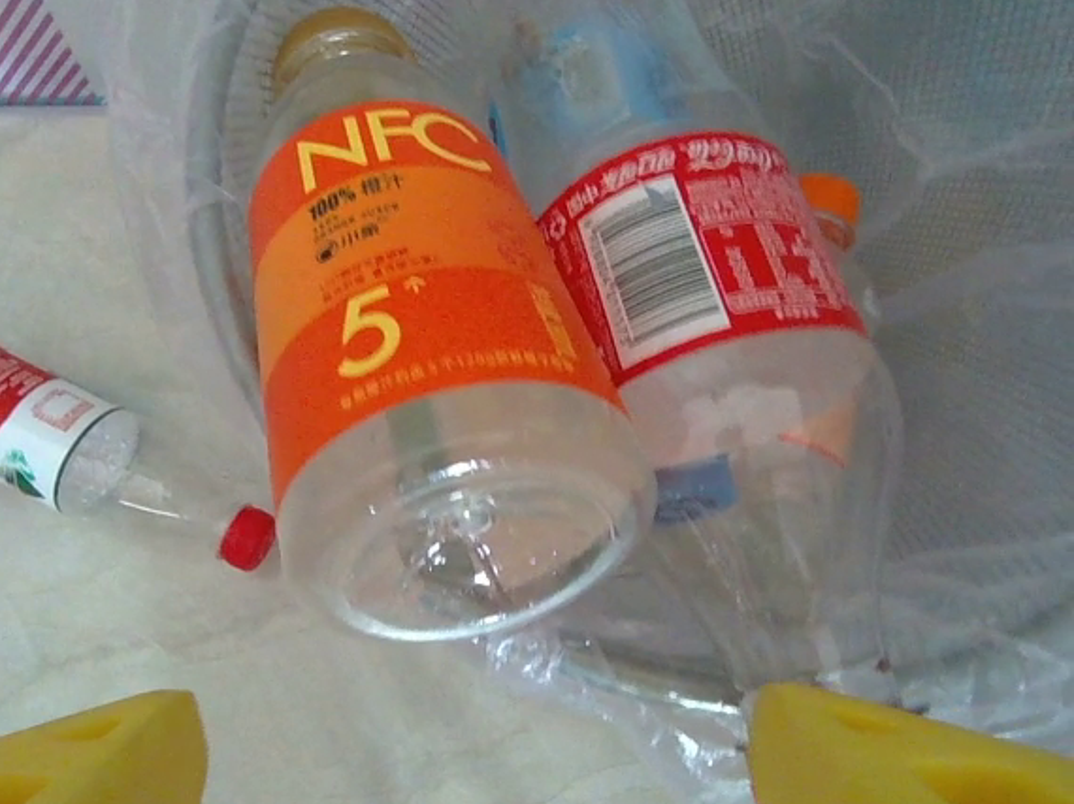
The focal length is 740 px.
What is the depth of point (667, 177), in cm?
15.5
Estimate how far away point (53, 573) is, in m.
0.406
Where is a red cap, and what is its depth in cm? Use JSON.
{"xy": [247, 543], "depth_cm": 37.8}
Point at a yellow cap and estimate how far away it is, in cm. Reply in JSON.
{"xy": [334, 31], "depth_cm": 17.6}
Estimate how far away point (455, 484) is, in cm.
10.4
